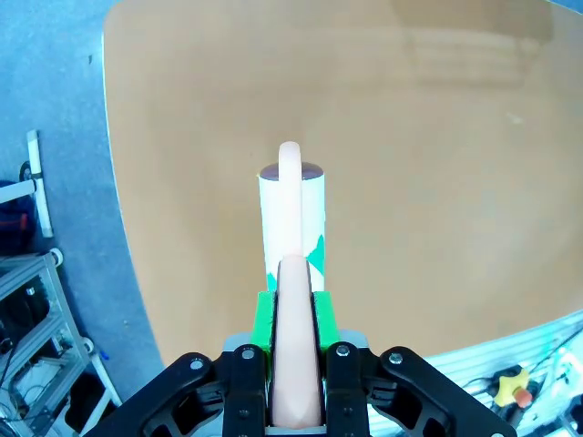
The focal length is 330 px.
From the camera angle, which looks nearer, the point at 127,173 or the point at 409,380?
the point at 409,380

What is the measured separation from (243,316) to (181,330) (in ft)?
0.338

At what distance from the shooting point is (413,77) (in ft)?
1.260

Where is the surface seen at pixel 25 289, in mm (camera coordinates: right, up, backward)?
(-1220, -305, -1151)

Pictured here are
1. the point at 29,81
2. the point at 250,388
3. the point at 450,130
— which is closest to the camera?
the point at 250,388

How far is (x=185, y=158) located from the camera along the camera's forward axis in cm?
40.7

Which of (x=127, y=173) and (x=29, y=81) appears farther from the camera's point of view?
(x=29, y=81)

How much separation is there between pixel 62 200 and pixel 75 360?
759mm

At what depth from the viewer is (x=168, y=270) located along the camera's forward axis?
0.445m

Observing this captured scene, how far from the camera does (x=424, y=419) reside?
0.261 feet

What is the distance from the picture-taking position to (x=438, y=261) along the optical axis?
449 millimetres

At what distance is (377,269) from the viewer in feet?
1.475

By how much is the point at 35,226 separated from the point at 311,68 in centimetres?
151.1

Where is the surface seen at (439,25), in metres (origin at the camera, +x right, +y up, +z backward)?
(0.203, 0.271, -0.364)

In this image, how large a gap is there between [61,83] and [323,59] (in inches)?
51.35

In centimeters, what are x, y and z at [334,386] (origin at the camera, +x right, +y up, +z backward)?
(1.2, -4.5, -8.3)

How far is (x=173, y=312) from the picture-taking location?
461mm

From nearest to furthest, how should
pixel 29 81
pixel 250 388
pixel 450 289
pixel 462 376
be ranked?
pixel 250 388, pixel 450 289, pixel 462 376, pixel 29 81

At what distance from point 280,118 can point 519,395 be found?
0.770m

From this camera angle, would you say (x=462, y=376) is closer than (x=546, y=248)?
No

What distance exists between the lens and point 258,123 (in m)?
0.398

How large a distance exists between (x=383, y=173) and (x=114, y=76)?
38.7 cm

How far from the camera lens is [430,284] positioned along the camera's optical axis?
18.00 inches
